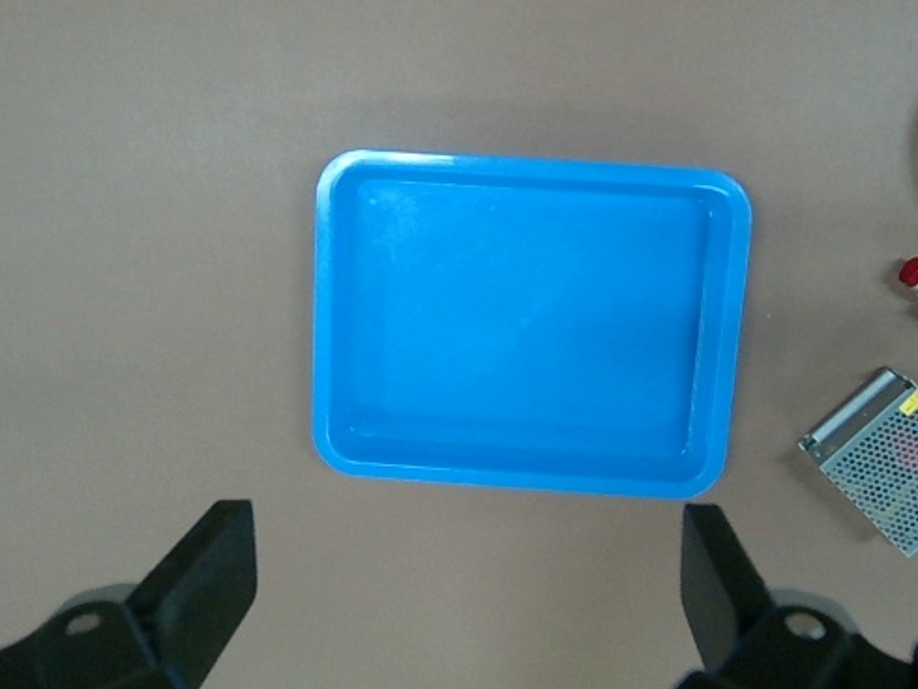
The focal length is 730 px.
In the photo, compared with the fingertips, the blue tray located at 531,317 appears higher.
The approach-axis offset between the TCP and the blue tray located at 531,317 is 434 millimeters.
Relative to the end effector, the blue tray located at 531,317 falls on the right.
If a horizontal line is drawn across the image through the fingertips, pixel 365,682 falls below it.
